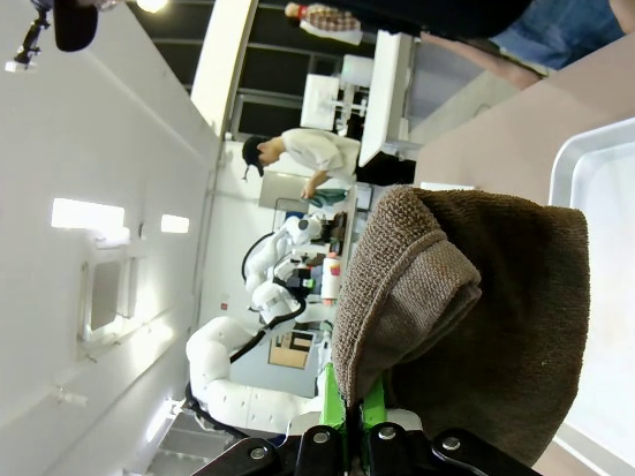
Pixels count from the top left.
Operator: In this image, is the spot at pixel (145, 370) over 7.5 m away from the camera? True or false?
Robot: false
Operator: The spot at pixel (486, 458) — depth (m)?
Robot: about 0.084 m
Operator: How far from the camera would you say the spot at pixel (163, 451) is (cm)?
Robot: about 394.9 cm
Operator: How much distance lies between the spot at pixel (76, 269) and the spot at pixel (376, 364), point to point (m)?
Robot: about 2.859 m
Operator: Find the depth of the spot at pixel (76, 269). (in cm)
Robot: about 247.4 cm
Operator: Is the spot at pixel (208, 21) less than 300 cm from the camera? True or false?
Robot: false
